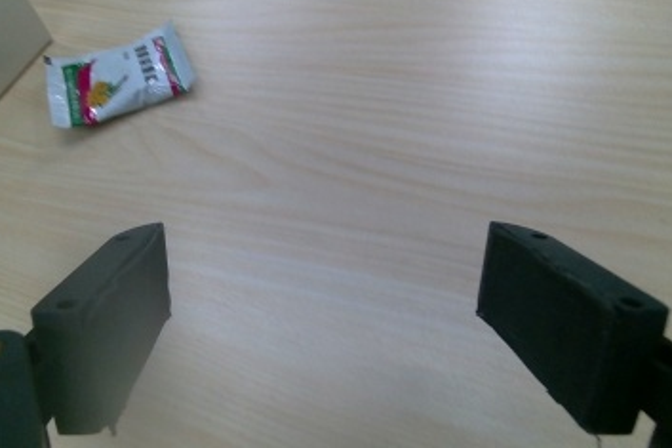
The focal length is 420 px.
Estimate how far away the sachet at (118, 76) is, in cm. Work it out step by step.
Real size ≈ 8.2 cm
Opposite edges: (49, 96), (186, 58)
Apparent size = √((186 − 49)² + (96 − 58)²) = 142 px
Depth = focal length × real size ÷ apparent size = 420 × 8.2 ÷ 142 = 24.3 cm
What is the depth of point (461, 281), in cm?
16.5
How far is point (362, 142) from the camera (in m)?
0.203
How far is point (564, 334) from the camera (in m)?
0.074
